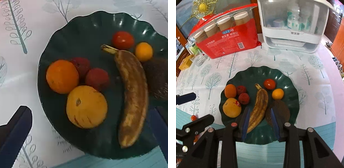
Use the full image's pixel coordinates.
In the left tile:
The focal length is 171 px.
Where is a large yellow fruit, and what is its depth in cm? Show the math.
Position in the image: (87, 107)
Endpoints: (86, 85), (86, 128)
Size in pixels = 128 - 85 = 43 px
Real size ≈ 5.4 cm
Depth = focal length * real size / size in pixels = 171 * 5.4 / 43 = 21.5 cm
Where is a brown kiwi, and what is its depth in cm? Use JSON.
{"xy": [158, 78], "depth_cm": 23.2}
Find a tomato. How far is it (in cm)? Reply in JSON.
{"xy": [123, 40], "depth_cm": 27.5}
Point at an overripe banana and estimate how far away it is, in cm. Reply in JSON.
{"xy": [133, 94], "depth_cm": 22.7}
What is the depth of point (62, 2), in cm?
32.6
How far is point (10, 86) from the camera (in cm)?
24.4
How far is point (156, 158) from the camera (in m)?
0.228
